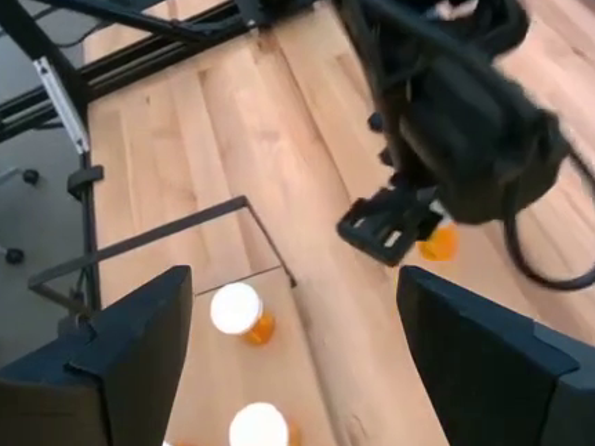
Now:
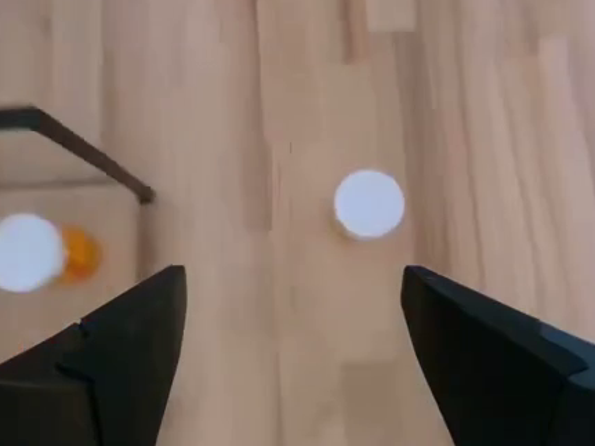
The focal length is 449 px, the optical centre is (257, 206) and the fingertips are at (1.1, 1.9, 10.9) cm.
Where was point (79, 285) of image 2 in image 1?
[263, 347]
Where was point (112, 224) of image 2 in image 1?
[278, 299]
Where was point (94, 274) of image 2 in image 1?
[273, 336]
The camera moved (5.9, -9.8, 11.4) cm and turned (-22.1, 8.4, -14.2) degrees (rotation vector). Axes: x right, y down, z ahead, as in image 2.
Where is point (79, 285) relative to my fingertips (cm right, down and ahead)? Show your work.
Match in image 1: (263, 347)
Lens distortion: small
With the camera's turn undone = (263, 347) rotated by (22.1, -8.4, 14.2) degrees = (185, 161)
Shift in y = 161 - 285 = -124 px
Pixels from centre = 161 - 206 = -45 px
Depth = (focal length * move down - pixels from centre * move ahead) / shift = (449 * (-9.8) - (-45) * 11.4) / (-124) = (-4400.2 - (-513)) / (-124) = -3887.2 / (-124) = 31.3 cm
Right of the camera = (x - centre x) * depth / focal length = (79 - 257) * 31.3 / 449 = -12.4 cm
Down from the camera = (y - centre y) * depth / focal length = (285 - 206) * 31.3 / 449 = 5.5 cm
From the fingertips = (right, down, depth) - fingertips = (-12.4, 5.5, 31.3) - (1.1, 1.9, 10.9) = (-13.5, 3.6, 20.4) cm
Between the fingers? no
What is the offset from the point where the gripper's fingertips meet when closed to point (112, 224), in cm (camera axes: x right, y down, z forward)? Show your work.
Match in image 1: (278, 299)
Lens distortion: small
With the camera's turn undone = (278, 299) rotated by (22.1, -8.4, 14.2) degrees = (210, 119)
Shift in y = 119 - 224 = -105 px
Pixels from centre = 119 - 206 = -87 px
Depth = (focal length * move down - pixels from centre * move ahead) / shift = (449 * (-9.8) - (-87) * 11.4) / (-105) = (-4400.2 - (-991.8)) / (-105) = -3408.4 / (-105) = 32.5 cm
Right of the camera = (x - centre x) * depth / focal length = (112 - 257) * 32.5 / 449 = -10.5 cm
Down from the camera = (y - centre y) * depth / focal length = (224 - 206) * 32.5 / 449 = 1.3 cm
From the fingertips = (right, down, depth) - fingertips = (-10.5, 1.3, 32.5) - (1.1, 1.9, 10.9) = (-11.6, -0.6, 21.6) cm
Between the fingers? no
